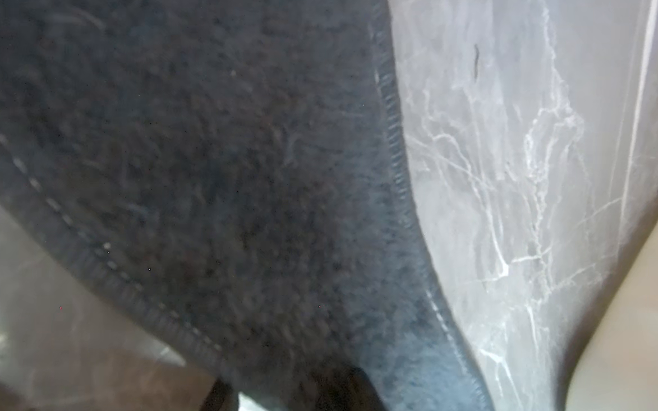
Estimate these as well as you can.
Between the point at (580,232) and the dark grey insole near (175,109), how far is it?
Approximately 15.4 cm.

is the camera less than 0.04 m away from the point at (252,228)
No.

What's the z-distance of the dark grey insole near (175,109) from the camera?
Approximately 7.3 cm.

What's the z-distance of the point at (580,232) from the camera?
Approximately 15.6 cm.

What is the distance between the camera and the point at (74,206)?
Approximately 6.9 cm.

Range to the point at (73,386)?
Approximately 7.9 cm.

